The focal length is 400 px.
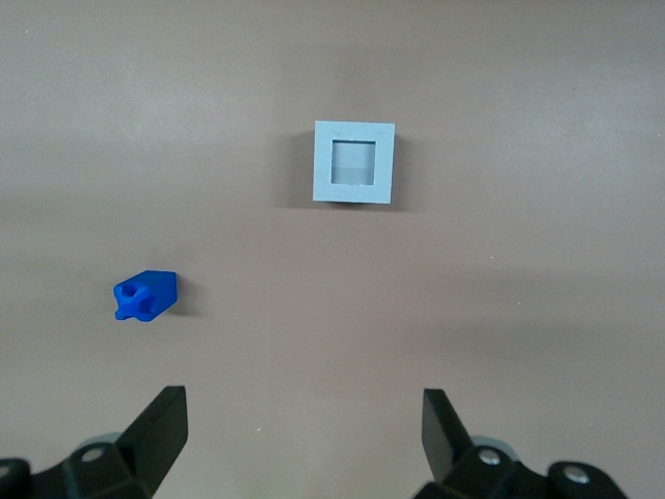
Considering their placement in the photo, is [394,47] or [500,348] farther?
[500,348]

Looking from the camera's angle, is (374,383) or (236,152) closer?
(236,152)

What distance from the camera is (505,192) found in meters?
0.537

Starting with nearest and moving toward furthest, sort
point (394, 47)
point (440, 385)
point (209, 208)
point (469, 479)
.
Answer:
point (469, 479) → point (394, 47) → point (209, 208) → point (440, 385)

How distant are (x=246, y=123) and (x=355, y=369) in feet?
1.239

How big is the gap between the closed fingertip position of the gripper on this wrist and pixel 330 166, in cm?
33.7

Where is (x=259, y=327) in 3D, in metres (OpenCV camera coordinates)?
(-0.113, 0.112, 0.579)

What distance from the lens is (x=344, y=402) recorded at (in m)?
0.597

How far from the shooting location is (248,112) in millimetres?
525

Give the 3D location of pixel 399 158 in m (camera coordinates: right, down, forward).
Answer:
(0.083, -0.122, 0.532)

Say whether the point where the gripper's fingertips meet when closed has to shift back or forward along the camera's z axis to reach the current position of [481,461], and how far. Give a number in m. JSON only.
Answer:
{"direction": "back", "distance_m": 0.062}

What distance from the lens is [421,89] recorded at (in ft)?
1.693

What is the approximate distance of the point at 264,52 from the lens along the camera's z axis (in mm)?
512

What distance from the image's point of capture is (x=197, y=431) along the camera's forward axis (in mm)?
610

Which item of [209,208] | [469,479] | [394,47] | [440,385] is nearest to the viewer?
[469,479]

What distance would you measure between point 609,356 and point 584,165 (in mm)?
278

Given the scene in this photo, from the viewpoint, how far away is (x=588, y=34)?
19.71 inches

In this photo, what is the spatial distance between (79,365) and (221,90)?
45.4cm

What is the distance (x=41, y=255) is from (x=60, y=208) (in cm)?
7.6

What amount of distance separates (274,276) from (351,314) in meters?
0.122

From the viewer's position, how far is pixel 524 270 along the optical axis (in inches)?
21.87

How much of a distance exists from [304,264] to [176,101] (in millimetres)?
276

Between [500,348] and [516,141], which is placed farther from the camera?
[500,348]

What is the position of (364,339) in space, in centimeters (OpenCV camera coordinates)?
(3.9, 12.9, 57.8)

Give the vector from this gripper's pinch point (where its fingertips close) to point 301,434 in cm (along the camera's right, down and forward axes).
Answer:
(-4.4, 22.7, 45.2)

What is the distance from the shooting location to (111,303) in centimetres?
57.6

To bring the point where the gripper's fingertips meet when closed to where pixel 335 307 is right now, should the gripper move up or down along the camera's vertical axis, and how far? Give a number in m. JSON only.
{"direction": "down", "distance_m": 0.028}
